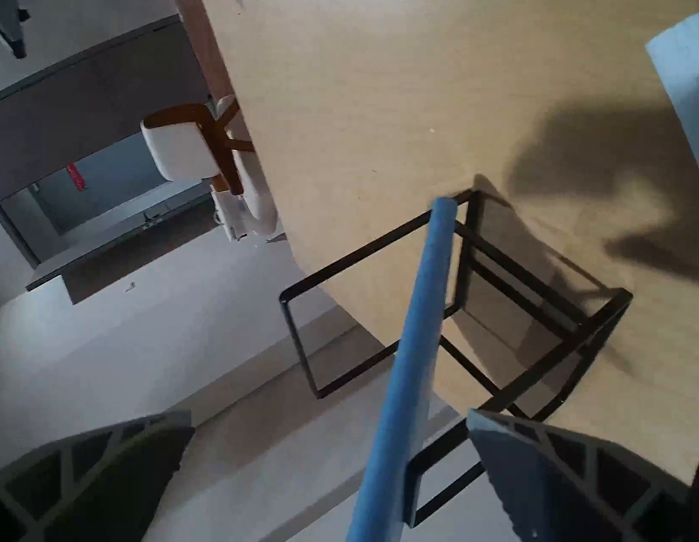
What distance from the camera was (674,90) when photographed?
125 millimetres

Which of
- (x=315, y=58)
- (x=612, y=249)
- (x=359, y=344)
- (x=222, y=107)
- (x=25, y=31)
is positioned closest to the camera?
(x=612, y=249)

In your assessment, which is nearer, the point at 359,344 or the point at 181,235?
the point at 359,344

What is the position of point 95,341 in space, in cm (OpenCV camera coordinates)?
(-143.5, 38.8, 217.9)

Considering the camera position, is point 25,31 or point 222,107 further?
point 25,31

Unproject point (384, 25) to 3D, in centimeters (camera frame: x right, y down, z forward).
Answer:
(2.2, -15.5, 25.6)

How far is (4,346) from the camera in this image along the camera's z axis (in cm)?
286.2

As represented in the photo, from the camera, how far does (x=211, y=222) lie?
12.010ft

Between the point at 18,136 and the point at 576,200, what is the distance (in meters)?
3.945

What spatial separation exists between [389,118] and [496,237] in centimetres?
11.6

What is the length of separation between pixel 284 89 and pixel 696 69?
0.381 m

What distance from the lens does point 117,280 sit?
3.218 metres

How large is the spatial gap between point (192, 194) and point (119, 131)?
78.8 cm

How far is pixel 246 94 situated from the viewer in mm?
530

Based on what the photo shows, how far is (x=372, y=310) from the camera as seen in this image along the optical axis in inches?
20.62

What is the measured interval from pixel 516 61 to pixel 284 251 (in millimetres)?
2270

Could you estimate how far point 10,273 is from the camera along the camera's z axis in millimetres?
3333

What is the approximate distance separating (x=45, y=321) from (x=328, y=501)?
113.27 inches

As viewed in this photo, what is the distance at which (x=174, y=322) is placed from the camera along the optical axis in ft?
6.987

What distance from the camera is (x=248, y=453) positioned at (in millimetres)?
1611

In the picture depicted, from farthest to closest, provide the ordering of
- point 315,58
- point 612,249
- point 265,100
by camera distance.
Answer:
point 265,100
point 315,58
point 612,249

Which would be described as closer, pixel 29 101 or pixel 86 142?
pixel 29 101

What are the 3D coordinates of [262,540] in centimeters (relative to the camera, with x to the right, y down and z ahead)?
(-29.9, 93.5, 131.1)
